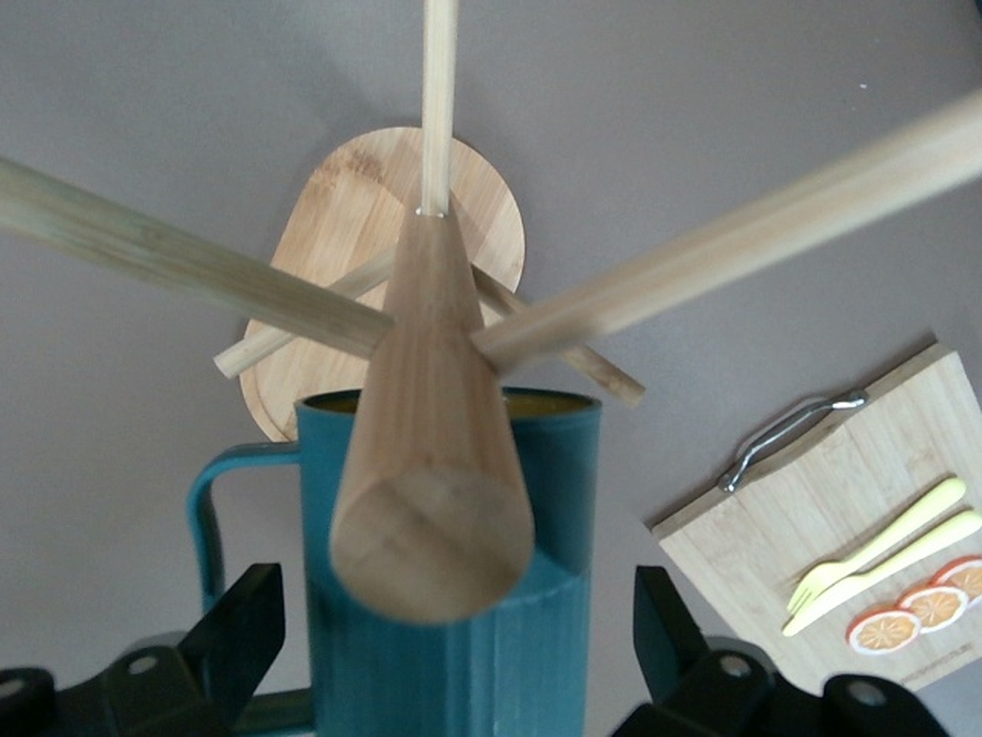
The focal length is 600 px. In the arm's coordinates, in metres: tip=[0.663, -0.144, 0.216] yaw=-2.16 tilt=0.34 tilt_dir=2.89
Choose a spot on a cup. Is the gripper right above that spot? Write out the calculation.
Cup: at (464, 676)
Going straight down, the gripper lands at: (435, 334)
Offset right in the image ≈ -0.001 m
Offset up in the image ≈ 0.027 m (measured parallel to the ground, though from here the point appears below the landing spot)
Image right, in the arm's axes = (cos(yaw), sin(yaw)) = (cos(-2.16), sin(-2.16)) = (-0.556, -0.831)
Image up, in the arm's axes = (-sin(yaw), cos(yaw)) = (0.831, -0.556)
Move = offset right × image right + offset up × image up = -0.001 × (-0.556, -0.831) + 0.027 × (0.831, -0.556) = (0.023, -0.014) m
Goal = tip + move = (0.663, -0.144) + (0.023, -0.014) = (0.686, -0.158) m
Distance to move = √(0.023² + (-0.014)²) = 0.027 m
Lined up (within 0.02 m)? 0.027 ≥ 0.02, so no
